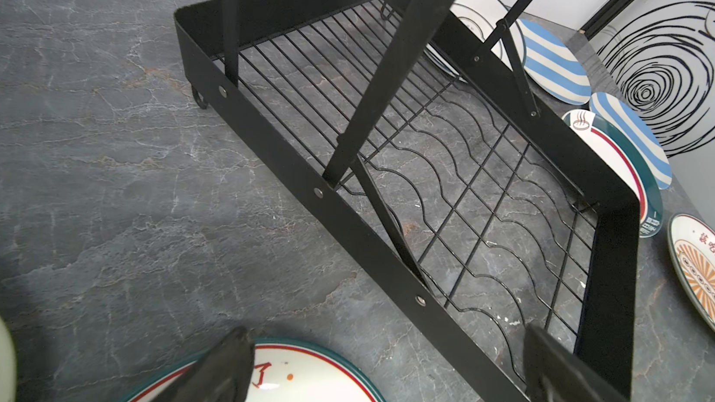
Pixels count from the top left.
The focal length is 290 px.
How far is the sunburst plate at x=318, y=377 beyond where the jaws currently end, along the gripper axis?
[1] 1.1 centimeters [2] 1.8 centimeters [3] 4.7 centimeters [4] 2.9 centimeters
[3]
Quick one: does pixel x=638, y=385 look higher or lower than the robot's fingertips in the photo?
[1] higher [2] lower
[2]
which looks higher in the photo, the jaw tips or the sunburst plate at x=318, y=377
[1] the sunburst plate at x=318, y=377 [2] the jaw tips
[2]
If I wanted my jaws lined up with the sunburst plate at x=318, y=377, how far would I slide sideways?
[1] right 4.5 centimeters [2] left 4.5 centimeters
[2]
